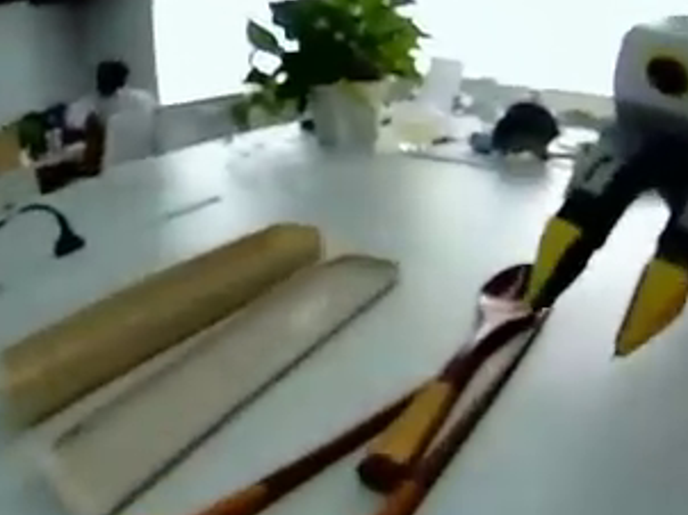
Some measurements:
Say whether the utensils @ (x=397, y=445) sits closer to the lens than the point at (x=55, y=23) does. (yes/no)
yes
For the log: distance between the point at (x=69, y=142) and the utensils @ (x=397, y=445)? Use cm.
306.8 cm
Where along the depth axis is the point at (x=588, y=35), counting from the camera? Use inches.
75.6 in
